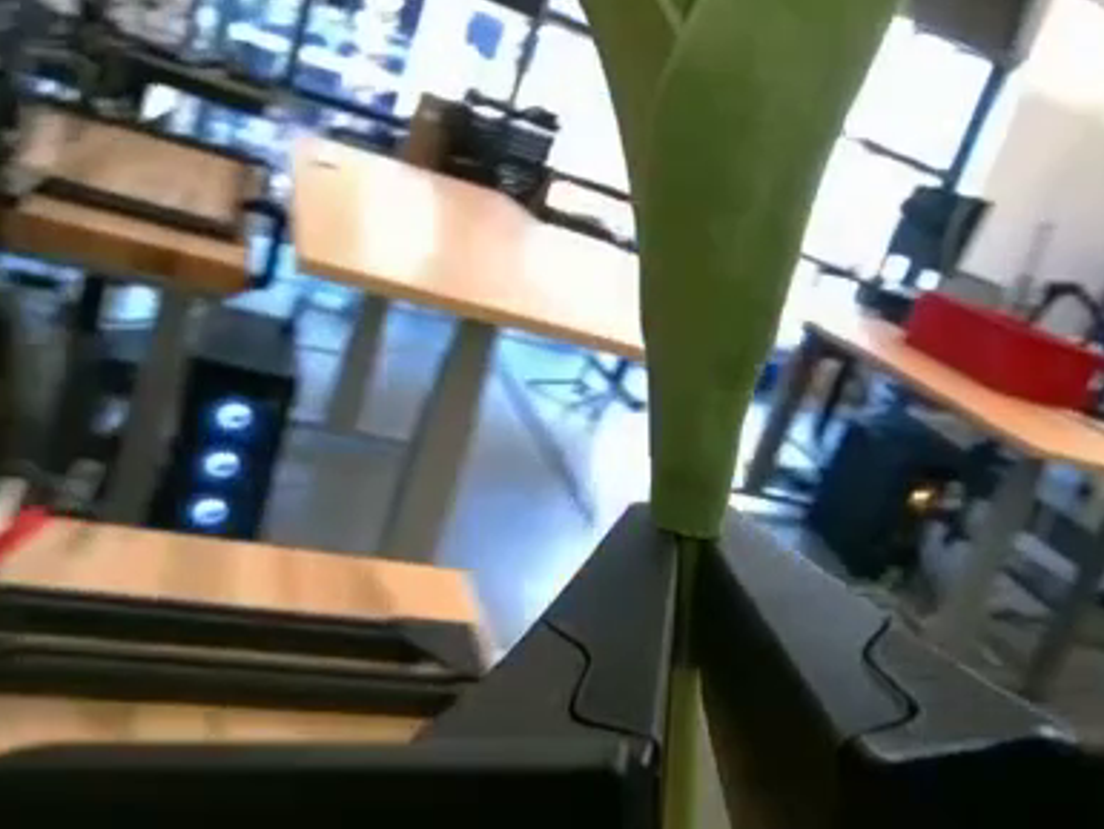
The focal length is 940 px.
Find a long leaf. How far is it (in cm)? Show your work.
Position in the image: (798, 1)
Edges: (642, 150), (807, 209)
Size in pixels = √((807 - 642)² + (209 - 150)²) = 175 px
Actual size ≈ 1.7 cm
Distance from the camera = focal length × actual size / size in pixels = 940 × 1.7 / 175 = 9.1 cm
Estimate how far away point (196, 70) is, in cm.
259.1
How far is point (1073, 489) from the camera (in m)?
2.945
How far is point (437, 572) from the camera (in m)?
0.743
